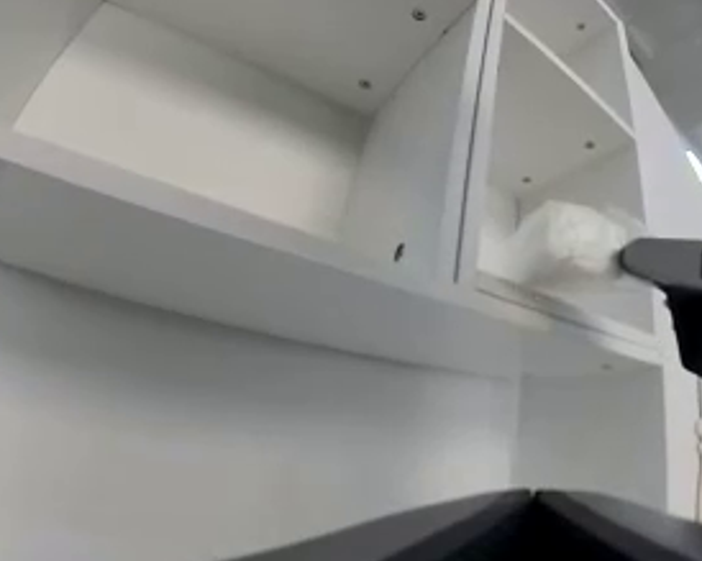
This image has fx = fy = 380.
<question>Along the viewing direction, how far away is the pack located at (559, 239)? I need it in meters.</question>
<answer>0.228 m.</answer>
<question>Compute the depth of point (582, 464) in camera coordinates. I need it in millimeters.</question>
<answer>380 mm.</answer>
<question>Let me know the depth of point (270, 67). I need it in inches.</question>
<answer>19.6 in.</answer>
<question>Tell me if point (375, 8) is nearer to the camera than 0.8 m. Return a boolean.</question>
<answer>True</answer>
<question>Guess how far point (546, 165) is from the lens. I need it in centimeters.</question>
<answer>52.4 cm.</answer>
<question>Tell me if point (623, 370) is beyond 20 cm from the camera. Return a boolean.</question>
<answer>True</answer>
